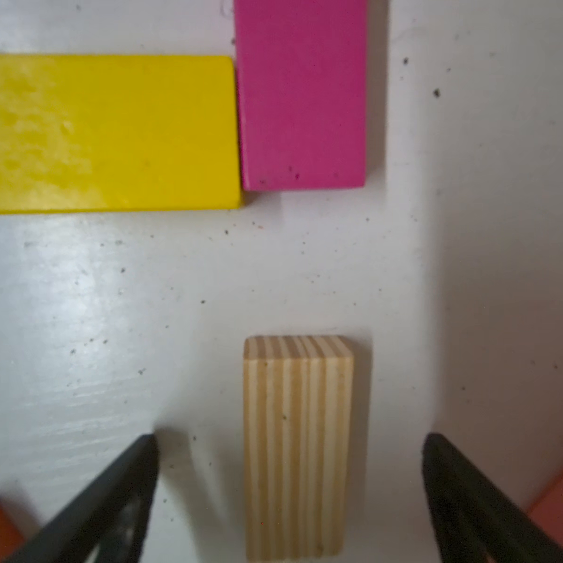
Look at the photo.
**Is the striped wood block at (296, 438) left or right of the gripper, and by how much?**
0.2 cm to the right

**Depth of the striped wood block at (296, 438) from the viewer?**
9.0 cm

